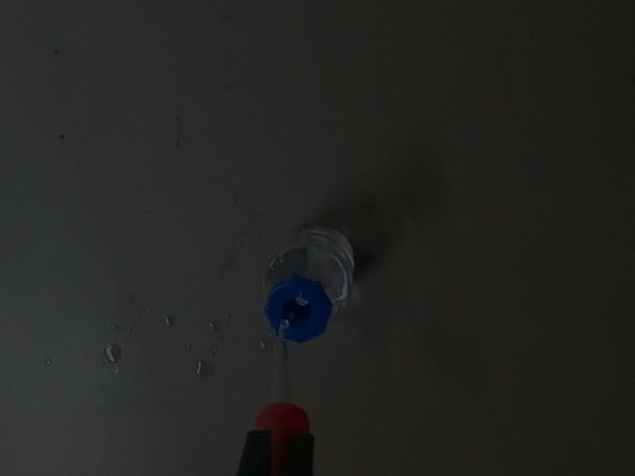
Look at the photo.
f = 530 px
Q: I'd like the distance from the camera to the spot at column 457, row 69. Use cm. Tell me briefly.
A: I'd say 35 centimeters.
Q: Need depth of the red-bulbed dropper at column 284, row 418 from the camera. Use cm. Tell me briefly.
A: 15 centimeters from the camera.
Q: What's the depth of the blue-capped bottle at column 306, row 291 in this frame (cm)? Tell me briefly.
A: I'd estimate 28 centimeters.
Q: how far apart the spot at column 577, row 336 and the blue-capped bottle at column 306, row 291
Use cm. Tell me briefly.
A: That's roughly 22 centimeters.
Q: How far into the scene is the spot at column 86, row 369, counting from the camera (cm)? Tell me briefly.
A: 42 centimeters from the camera.
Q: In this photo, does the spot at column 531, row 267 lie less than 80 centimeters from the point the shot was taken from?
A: Yes.
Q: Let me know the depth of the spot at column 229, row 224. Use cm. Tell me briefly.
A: The camera is 38 centimeters from the spot at column 229, row 224.
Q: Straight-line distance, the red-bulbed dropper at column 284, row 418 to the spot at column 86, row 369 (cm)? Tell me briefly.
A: I'd say 32 centimeters.
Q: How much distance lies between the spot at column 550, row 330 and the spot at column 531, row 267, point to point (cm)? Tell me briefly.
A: The distance is about 5 centimeters.
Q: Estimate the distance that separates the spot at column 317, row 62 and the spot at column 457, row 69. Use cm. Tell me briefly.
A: About 9 centimeters.
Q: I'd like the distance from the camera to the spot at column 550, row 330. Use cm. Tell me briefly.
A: 38 centimeters or so.
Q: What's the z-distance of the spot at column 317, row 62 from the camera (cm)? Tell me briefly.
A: The spot at column 317, row 62 sits about 35 centimeters away.
